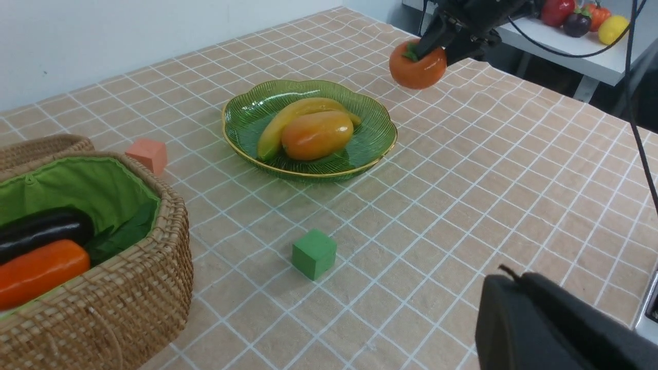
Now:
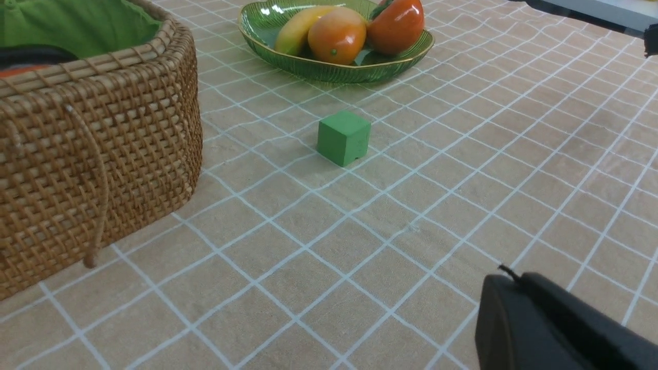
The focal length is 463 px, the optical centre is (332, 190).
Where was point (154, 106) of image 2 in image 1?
[155, 282]
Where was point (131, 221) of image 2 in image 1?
[138, 361]
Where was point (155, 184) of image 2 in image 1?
[156, 331]
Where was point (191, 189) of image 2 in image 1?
[185, 321]
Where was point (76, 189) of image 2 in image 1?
[96, 356]
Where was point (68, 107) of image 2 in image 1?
[90, 308]
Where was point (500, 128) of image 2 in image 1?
[451, 226]
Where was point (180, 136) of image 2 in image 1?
[175, 293]
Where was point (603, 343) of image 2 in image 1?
on the gripper
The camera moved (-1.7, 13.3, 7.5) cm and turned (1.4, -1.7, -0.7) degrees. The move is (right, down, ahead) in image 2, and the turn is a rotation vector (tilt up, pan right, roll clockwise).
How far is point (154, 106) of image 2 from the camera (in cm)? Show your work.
Match in image 1: (155, 282)
Lens distortion: small
With the camera's turn undone = (155, 282) rotated by (-1.4, 1.7, 0.7) degrees = (169, 291)
Disparity in y = 291 − 106 = 185 px
Pixels from centre = 291 − 190 = 101 px
Depth = (focal length × move down − pixels from centre × move ahead) / disparity = (463 × 13.3 − 101 × 7.5) / 185 = (6157.9 − 757.5) / 185 = 5400.4 / 185 = 29.2 cm
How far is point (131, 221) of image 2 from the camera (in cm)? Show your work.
Match in image 1: (138, 361)
Lens distortion: small
With the camera's turn undone = (138, 361) rotated by (-1.4, 1.7, 0.7) degrees = (150, 370)
Disparity in y = 370 − 221 = 149 px
Pixels from centre = 370 − 190 = 180 px
Depth = (focal length × move down − pixels from centre × move ahead) / disparity = (463 × 13.3 − 180 × 7.5) / 149 = (6157.9 − 1350) / 149 = 4807.9 / 149 = 32.3 cm
